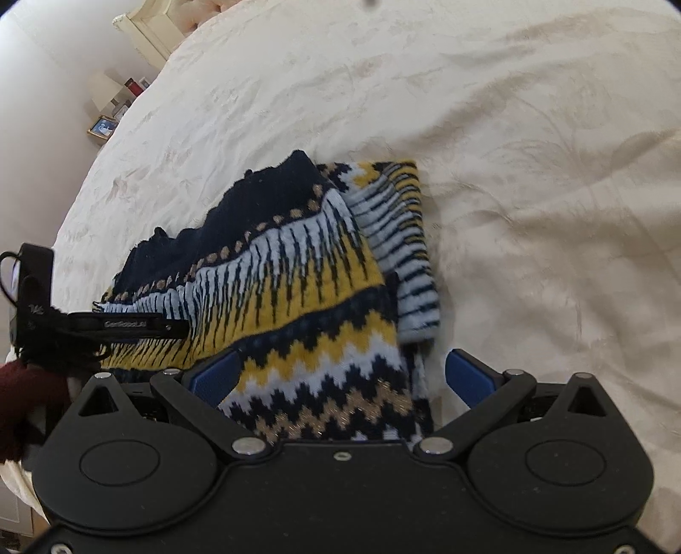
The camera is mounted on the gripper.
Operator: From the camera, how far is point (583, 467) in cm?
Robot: 4.0
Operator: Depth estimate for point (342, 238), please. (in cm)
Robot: 21.7
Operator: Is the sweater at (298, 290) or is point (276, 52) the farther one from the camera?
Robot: point (276, 52)
